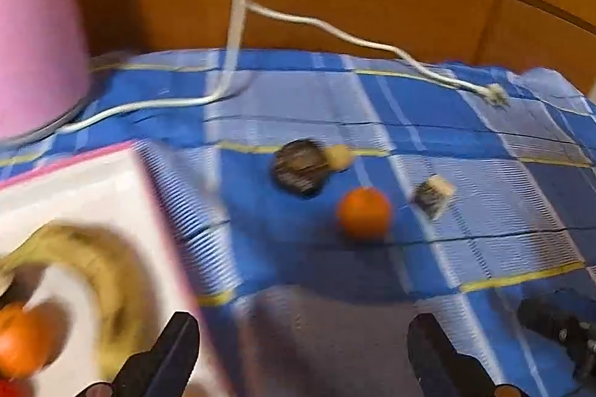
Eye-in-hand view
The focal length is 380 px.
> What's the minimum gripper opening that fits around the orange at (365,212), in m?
0.039 m
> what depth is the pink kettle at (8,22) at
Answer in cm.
20.8 cm
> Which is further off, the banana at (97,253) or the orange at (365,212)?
The orange
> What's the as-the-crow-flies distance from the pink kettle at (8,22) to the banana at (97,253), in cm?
22.3 cm
